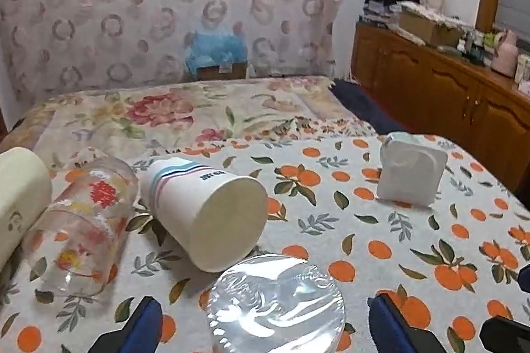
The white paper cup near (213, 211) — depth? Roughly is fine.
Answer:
198mm
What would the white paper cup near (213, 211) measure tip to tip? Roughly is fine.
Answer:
96mm
